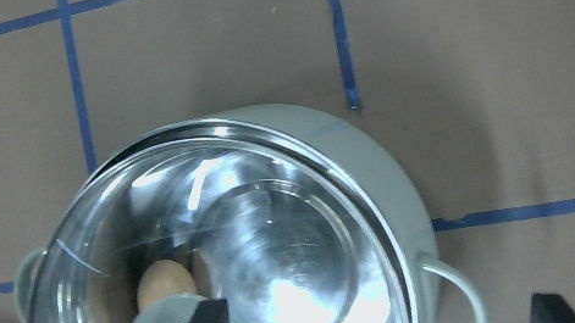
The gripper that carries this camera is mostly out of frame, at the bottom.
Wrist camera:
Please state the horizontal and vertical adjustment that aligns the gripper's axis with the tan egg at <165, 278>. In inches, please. You'd move 5.3 inches to the left and 3.6 inches down.
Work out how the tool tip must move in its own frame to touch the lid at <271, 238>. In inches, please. The TCP reaches the lid at <271, 238> after a tool-frame translation of 2.4 inches to the left, 2.7 inches down and 10.5 inches forward.
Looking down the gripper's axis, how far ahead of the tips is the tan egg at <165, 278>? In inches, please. Around 9.5 inches forward.
